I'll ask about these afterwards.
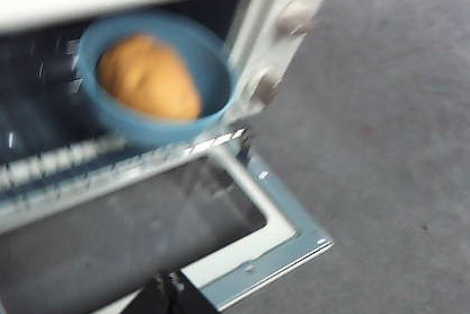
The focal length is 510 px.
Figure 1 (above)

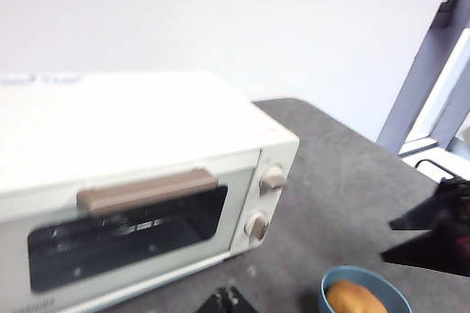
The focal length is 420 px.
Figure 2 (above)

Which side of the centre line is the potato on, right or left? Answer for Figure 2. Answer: Right.
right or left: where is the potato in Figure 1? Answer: Left.
